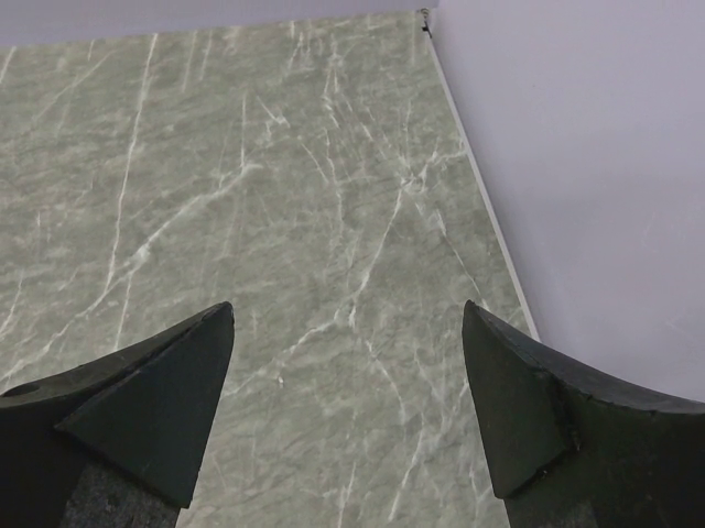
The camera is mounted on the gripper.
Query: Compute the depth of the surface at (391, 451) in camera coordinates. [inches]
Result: about 15.7 inches
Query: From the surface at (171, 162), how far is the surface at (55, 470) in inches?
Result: about 17.5 inches
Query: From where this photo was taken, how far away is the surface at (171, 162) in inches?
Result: about 18.0 inches
